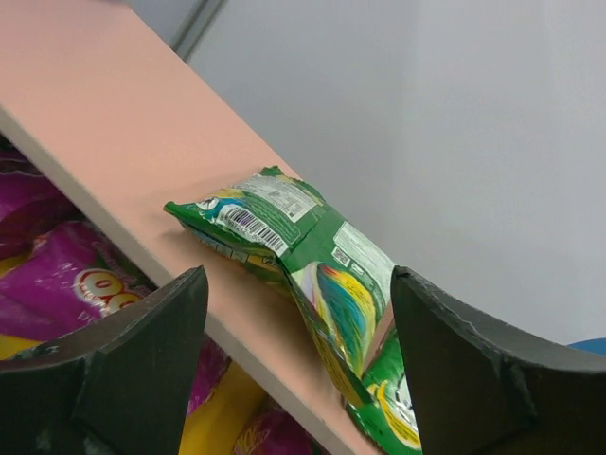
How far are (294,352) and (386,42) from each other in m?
0.513

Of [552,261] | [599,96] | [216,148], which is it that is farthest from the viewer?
[552,261]

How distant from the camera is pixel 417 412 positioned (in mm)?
118

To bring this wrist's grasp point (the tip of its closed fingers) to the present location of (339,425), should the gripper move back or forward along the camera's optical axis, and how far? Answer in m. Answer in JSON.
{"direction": "forward", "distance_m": 0.048}

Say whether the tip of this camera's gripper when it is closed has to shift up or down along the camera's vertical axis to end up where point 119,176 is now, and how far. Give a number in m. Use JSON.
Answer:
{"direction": "up", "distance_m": 0.043}

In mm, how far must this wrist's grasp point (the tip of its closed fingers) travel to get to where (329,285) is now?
63

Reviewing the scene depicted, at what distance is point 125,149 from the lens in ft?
0.743

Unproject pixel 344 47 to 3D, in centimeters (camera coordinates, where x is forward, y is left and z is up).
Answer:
(60.5, -6.1, 26.6)

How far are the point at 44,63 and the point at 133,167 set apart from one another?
0.080 m

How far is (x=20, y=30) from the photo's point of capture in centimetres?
23.3

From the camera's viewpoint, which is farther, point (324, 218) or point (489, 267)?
point (489, 267)

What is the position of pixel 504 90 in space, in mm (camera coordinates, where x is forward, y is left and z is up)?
(552, -273, 186)

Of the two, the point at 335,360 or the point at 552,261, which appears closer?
the point at 335,360

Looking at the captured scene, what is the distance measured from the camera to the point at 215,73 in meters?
0.682

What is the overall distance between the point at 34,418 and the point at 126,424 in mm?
30

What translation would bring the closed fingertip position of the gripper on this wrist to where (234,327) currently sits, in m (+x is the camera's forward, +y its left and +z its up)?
(0.045, 0.031, -0.030)

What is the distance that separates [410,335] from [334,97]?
556mm

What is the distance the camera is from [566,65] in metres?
0.521

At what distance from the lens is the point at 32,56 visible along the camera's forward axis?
225mm

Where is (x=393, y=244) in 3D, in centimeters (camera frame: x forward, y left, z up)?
(66.3, -14.6, -2.7)

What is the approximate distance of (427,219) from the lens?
63.3 cm

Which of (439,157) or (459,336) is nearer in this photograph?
(459,336)

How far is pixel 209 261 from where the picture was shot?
0.211m

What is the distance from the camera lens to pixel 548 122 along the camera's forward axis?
545mm

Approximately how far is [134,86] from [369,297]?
0.682ft

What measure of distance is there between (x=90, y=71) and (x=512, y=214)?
0.558 m

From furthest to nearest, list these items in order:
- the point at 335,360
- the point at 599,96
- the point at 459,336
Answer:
the point at 599,96, the point at 335,360, the point at 459,336
